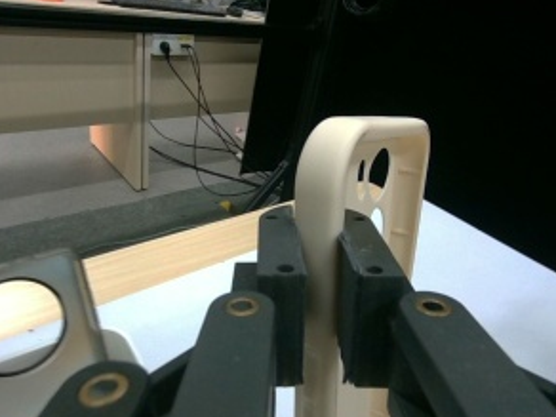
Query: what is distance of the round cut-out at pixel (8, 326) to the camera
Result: about 0.38 m
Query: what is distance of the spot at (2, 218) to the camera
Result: about 1.52 m
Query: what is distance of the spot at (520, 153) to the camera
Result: about 1.03 m
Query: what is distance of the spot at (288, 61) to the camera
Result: about 1.47 m
